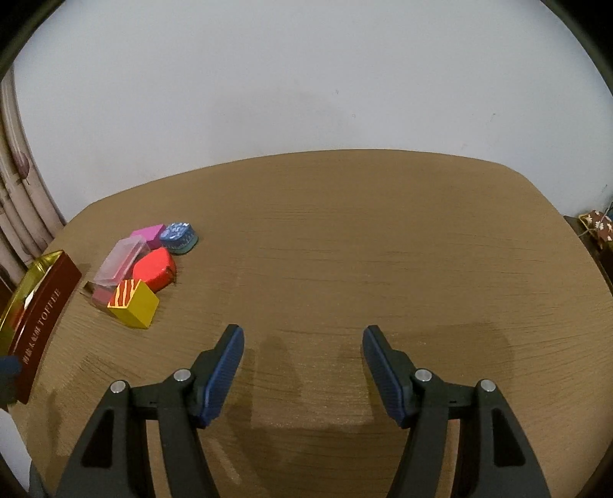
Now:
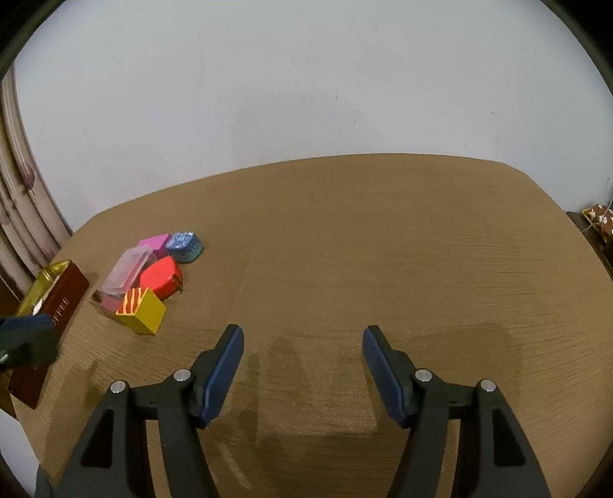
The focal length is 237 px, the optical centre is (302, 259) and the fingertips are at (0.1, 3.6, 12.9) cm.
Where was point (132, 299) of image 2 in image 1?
[124, 291]
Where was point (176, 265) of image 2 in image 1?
[169, 256]
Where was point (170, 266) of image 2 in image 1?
[164, 258]
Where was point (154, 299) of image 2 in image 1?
[147, 291]
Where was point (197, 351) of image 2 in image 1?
[192, 346]
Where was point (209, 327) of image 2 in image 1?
[204, 322]
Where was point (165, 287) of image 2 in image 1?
[158, 279]
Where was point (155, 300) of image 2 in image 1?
[148, 292]
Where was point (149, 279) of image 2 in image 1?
[142, 271]
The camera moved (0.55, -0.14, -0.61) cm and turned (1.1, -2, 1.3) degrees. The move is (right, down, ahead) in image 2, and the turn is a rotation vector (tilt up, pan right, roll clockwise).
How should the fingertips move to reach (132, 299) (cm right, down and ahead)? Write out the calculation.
In image 1: (124, 291)
Lens distortion: too large to triangulate
Depth ≈ 16.6 cm
Right of the camera ≈ -14.9 cm
Down from the camera ≈ 3.6 cm
Offset = (right, down, depth) - fingertips = (-14.9, 3.6, 16.6) - (0.1, 3.6, 12.9) = (-15.0, 0.0, 3.7) cm
Would closing now pinch that exact spot? no
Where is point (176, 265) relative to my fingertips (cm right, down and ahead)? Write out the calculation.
In image 1: (169, 256)
Lens distortion: too large to triangulate
Depth ≈ 21.1 cm
Right of the camera ≈ -12.5 cm
Down from the camera ≈ 0.6 cm
Offset = (right, down, depth) - fingertips = (-12.5, 0.6, 21.1) - (0.1, 3.6, 12.9) = (-12.6, -3.0, 8.2) cm
Would closing now pinch that exact spot? no
